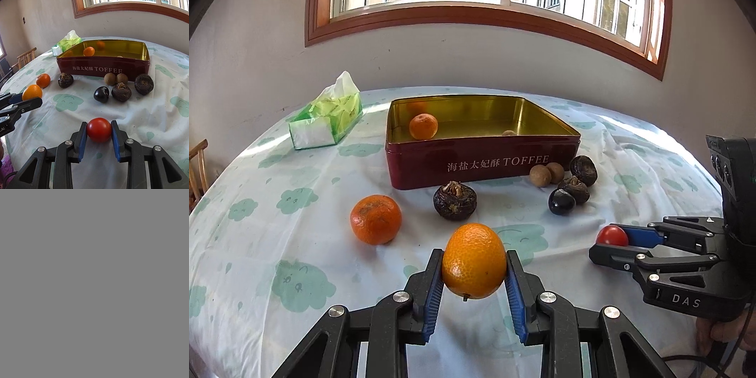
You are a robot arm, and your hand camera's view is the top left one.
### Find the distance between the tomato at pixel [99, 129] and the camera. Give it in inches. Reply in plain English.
The tomato at pixel [99, 129] has a depth from the camera of 3.9 in.

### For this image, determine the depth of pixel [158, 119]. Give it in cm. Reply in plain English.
The distance between the lens and pixel [158, 119] is 11.2 cm.

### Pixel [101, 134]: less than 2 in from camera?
no

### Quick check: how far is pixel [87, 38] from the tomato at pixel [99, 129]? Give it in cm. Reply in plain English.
Pixel [87, 38] and the tomato at pixel [99, 129] are 66.9 cm apart.

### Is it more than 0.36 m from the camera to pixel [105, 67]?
no

